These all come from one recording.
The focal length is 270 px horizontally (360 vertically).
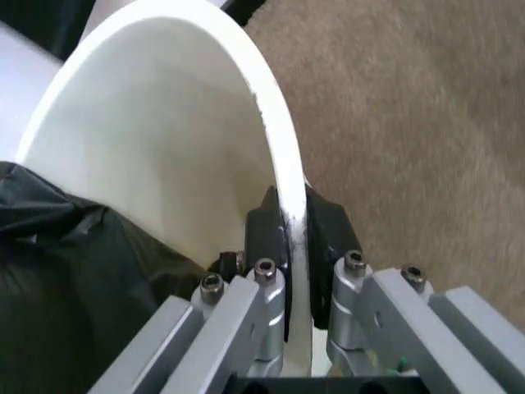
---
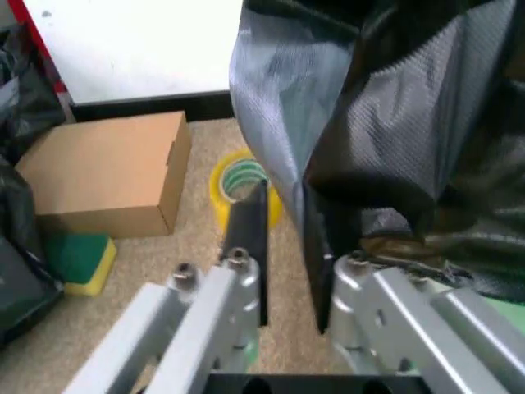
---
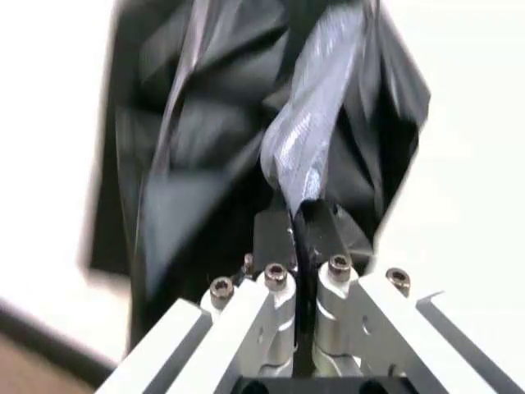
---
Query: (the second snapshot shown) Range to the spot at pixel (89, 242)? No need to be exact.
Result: About 41 cm from the camera.
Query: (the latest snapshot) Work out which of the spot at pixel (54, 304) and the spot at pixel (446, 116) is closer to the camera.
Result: The spot at pixel (446, 116), it seems.
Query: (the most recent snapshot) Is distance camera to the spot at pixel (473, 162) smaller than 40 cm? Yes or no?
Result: yes
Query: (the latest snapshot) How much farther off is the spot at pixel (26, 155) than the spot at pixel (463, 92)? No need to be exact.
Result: About 8 cm.
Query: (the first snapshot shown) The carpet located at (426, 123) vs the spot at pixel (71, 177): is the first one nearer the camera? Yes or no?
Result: no
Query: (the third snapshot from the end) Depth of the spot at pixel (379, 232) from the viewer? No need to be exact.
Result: Close to 35 cm.
